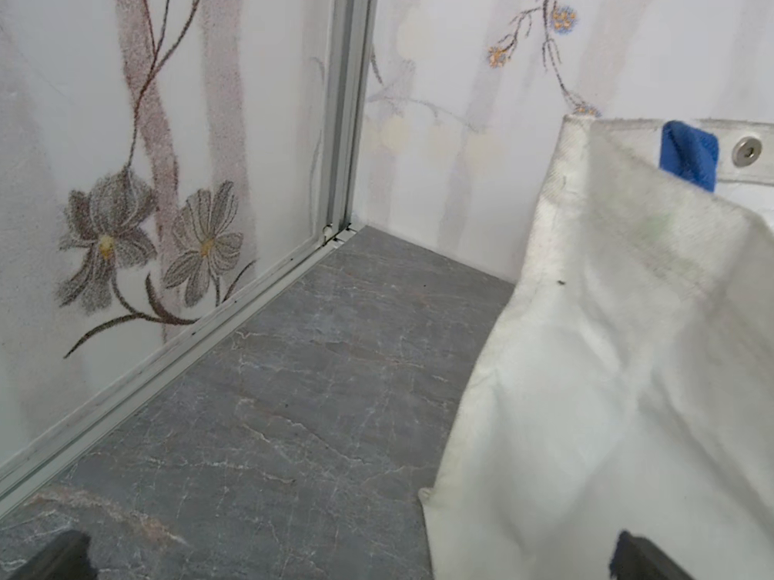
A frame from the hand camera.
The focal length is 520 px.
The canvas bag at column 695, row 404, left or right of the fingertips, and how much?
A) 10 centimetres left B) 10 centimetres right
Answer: B
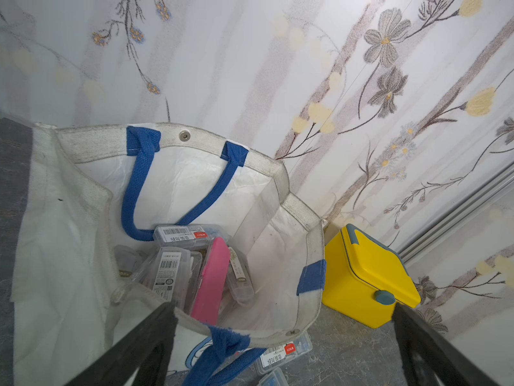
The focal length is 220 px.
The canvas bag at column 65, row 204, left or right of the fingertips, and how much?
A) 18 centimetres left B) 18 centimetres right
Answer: A
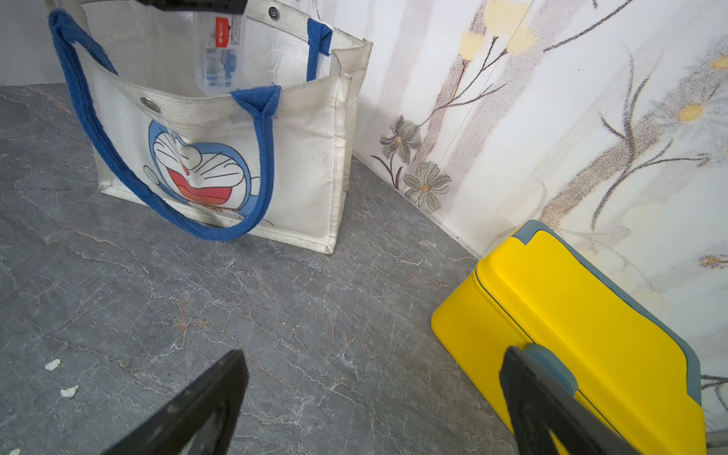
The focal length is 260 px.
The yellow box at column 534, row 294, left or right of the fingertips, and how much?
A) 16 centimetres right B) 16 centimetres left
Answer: A
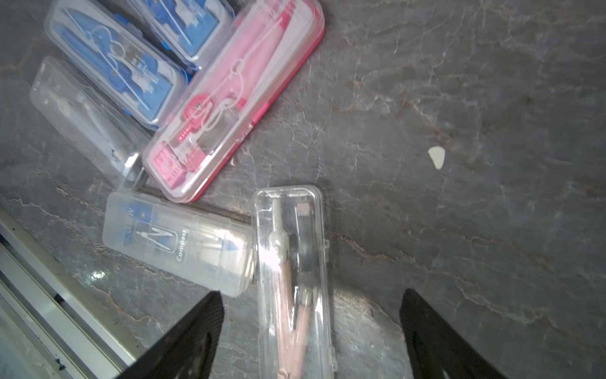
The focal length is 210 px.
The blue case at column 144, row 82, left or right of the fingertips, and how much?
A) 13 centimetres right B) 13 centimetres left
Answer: B
